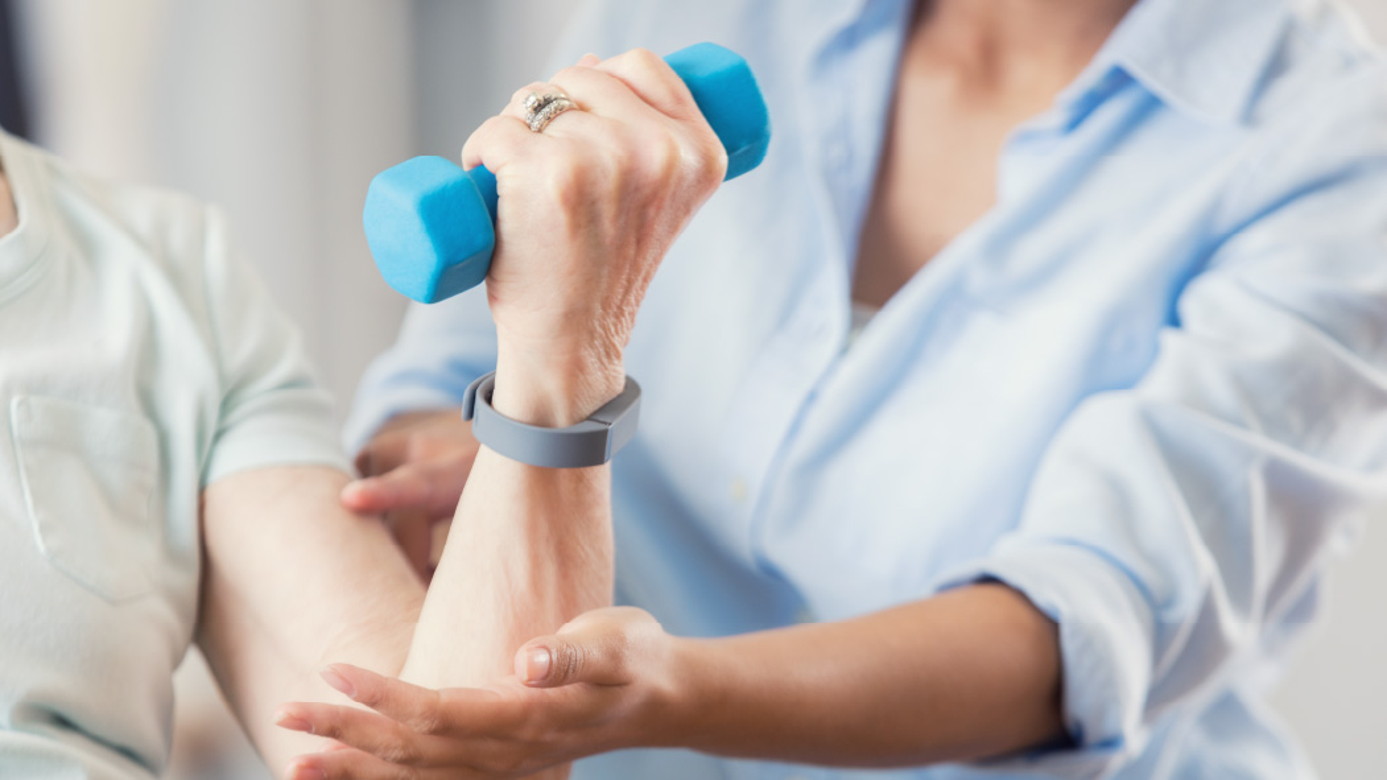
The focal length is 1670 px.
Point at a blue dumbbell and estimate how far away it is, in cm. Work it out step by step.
Pixel: (462, 205)
Edges: (371, 251), (759, 87)
Size in pixels = √((759 − 371)² + (251 − 87)²) = 421 px
Physical size ≈ 18.0 cm
Distance from the camera = focal length × physical size ÷ size in pixels = 1670 × 18.0 ÷ 421 = 71.4 cm
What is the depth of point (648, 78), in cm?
75.9
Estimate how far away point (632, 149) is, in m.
0.727
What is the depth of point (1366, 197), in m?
1.018
